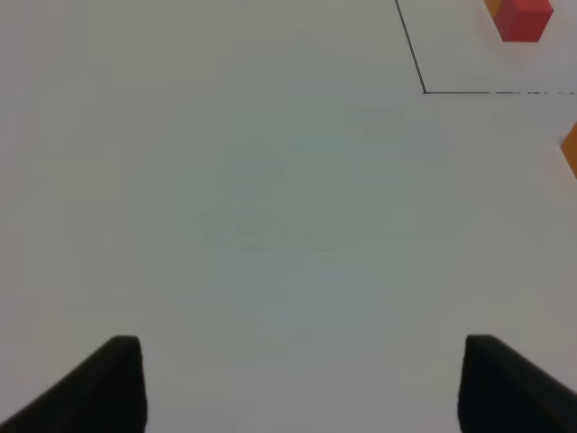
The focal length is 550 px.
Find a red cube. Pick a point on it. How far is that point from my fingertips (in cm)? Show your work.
Where the fingertips would meet: pixel (308, 353), depth ≈ 12.4 cm
Red cube: pixel (521, 20), depth ≈ 59.5 cm
Ahead = object depth − fingertip depth = 59.5 − 12.4 = 47.1 cm
Right of the fingertips ≈ 24.2 cm
Down from the fingertips ≈ -24.5 cm
Distance = √(ahead² + right² + down²) = √(47.1² + 24.2² + (-24.5)²) = 58.3 cm
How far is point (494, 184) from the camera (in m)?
0.47
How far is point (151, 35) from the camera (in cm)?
56.4
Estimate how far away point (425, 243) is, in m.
0.43
